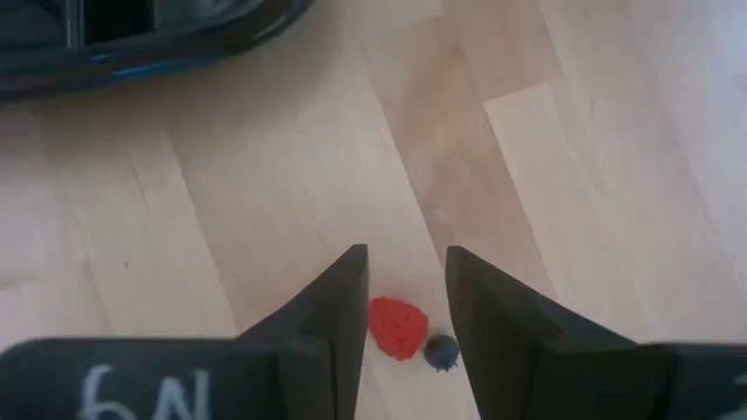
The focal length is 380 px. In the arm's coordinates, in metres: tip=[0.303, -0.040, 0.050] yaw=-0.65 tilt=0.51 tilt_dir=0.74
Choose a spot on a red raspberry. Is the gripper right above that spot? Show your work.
Red raspberry: at (397, 327)
Spot straight below the gripper: (383, 271)
Offset right in the picture ≈ 0.004 m
Offset up in the picture ≈ -0.022 m
Picture right, in the arm's axes = (cos(yaw), sin(yaw)) = (cos(-0.65), sin(-0.65)) = (0.796, -0.605)
Picture up, in the arm's axes = (-sin(yaw), cos(yaw)) = (0.605, 0.796)
Move = offset right * picture right + offset up * picture up = 0.004 * (0.796, -0.605) + (-0.022) * (0.605, 0.796) = (-0.010, -0.020) m
Goal = tip + move = (0.303, -0.040) + (-0.010, -0.020) = (0.293, -0.060) m
Length of the move = sqrt((-0.010)^2 + (-0.020)^2) = 0.022 m
Lined up (within 0.02 m)? 0.022 >= 0.02, so no
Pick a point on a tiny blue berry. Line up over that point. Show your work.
Tiny blue berry: at (440, 351)
Spot straight below the gripper: (383, 271)
Offset right in the picture ≈ 0.024 m
Offset up in the picture ≈ -0.035 m
Picture right, in the arm's axes = (cos(yaw), sin(yaw)) = (cos(-0.65), sin(-0.65)) = (0.796, -0.605)
Picture up, in the arm's axes = (-sin(yaw), cos(yaw)) = (0.605, 0.796)
Move = offset right * picture right + offset up * picture up = 0.024 * (0.796, -0.605) + (-0.035) * (0.605, 0.796) = (-0.002, -0.042) m
Goal = tip + move = (0.303, -0.040) + (-0.002, -0.042) = (0.301, -0.082) m
Length of the move = sqrt((-0.002)^2 + (-0.042)^2) = 0.042 m
Lined up before moving (within 0.02 m)? 0.042 >= 0.02, so no
